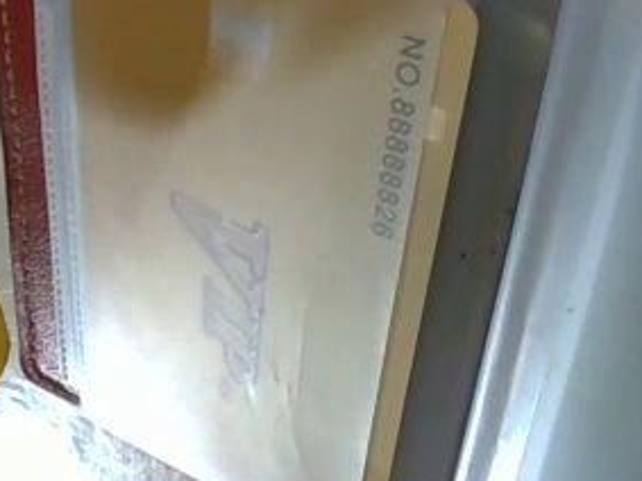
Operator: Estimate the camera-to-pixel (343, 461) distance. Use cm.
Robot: 12.2 centimetres.
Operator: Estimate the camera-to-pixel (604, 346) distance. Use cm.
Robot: 9.9 centimetres.
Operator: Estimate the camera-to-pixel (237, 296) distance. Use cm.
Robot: 12.0 centimetres.
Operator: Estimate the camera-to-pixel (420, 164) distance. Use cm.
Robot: 9.6 centimetres.
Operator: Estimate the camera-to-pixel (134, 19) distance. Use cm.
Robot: 10.9 centimetres.
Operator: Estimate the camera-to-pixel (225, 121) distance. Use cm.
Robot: 10.7 centimetres.
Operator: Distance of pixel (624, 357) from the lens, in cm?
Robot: 9.9 centimetres.
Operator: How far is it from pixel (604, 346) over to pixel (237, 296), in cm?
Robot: 4.7 centimetres.
